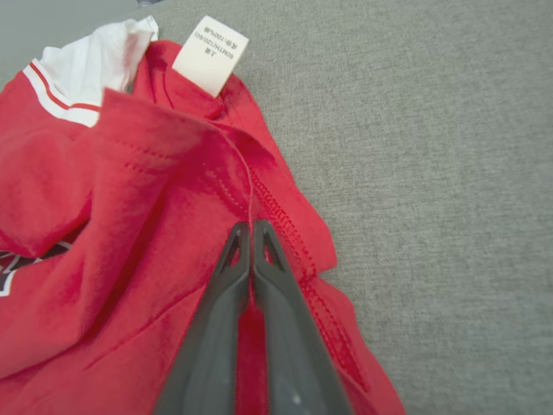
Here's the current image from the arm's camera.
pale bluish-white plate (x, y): Not in this picture
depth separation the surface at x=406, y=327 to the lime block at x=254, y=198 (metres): Lime block not visible
